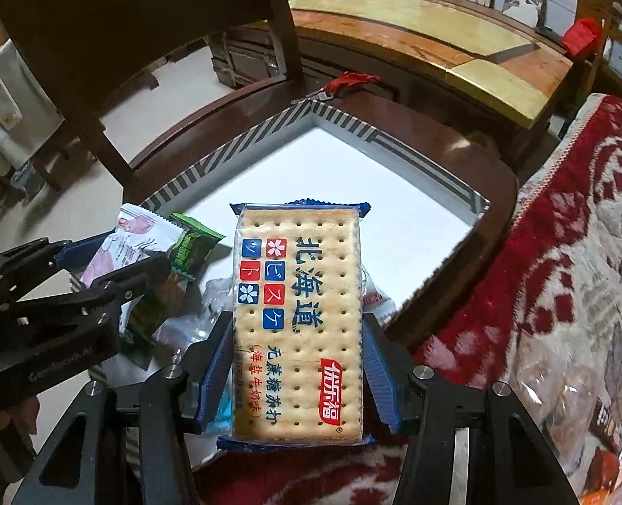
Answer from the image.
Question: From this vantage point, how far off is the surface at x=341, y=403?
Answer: 3.9 inches

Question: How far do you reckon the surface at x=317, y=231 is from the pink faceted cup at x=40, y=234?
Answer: I can't tell, because I don't see any pink faceted cup.

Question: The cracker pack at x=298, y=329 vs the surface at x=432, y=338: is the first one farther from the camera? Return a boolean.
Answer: false

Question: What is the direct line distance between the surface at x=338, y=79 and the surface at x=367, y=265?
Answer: 11.0 inches

